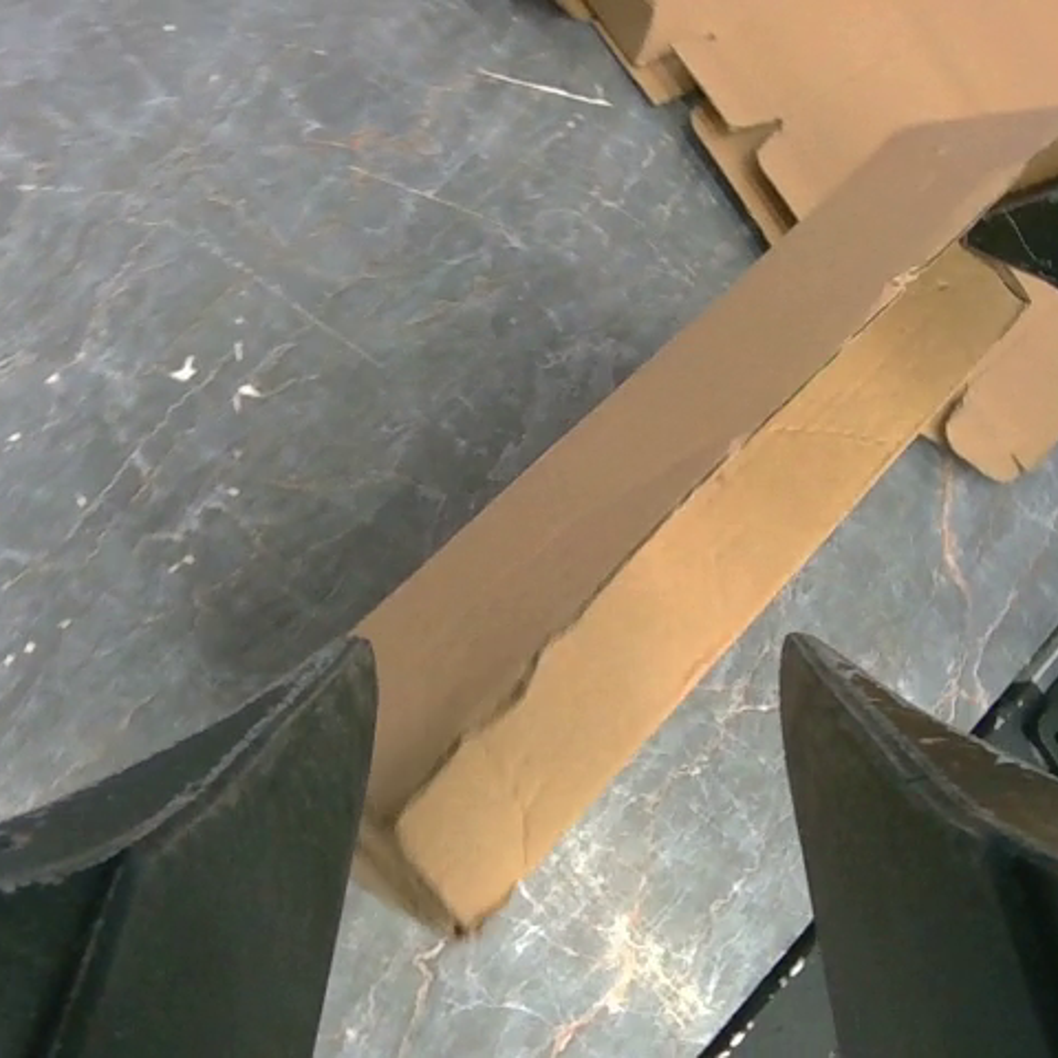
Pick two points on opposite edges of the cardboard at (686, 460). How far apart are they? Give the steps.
True size: about 6.7 cm
Opposite edges: (612, 394), (801, 563)
Size in pixels = sqrt((801 - 612)^2 + (563 - 394)^2) = 254 px
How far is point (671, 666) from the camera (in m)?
0.226
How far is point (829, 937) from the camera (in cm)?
11.6
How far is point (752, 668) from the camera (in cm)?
44.5
